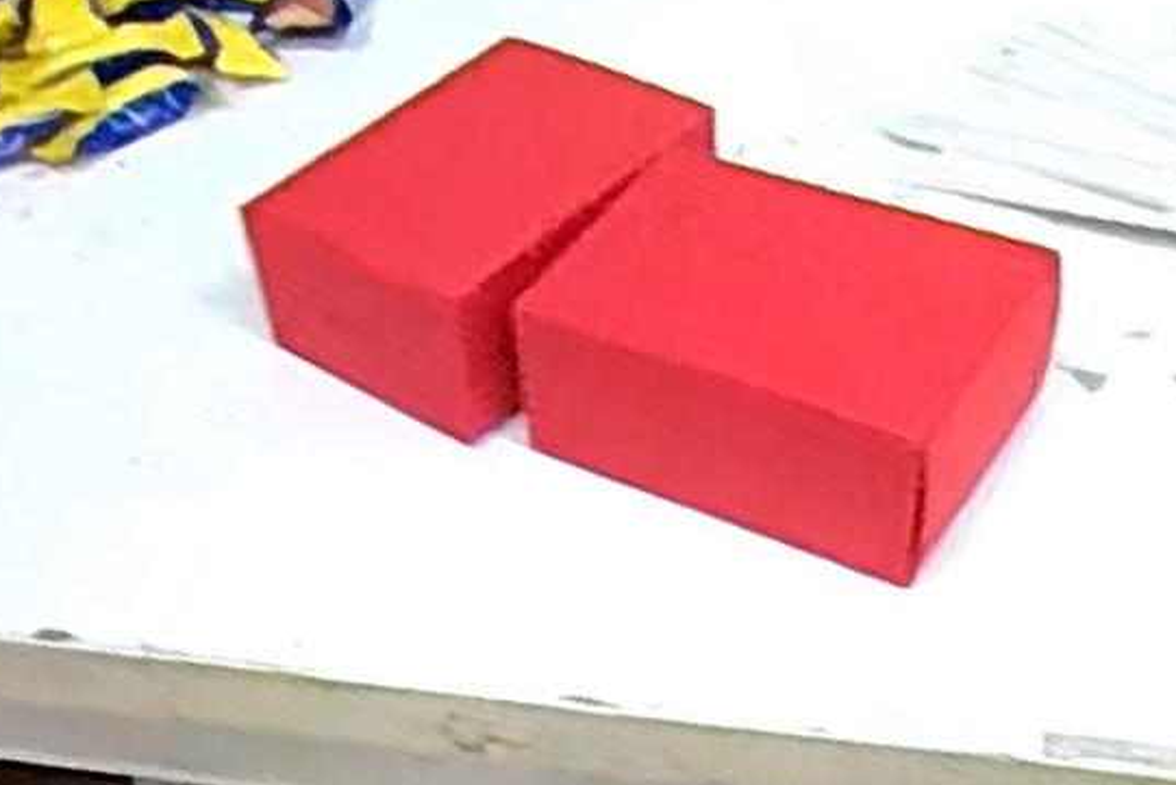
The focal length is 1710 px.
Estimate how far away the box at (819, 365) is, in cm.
42.0
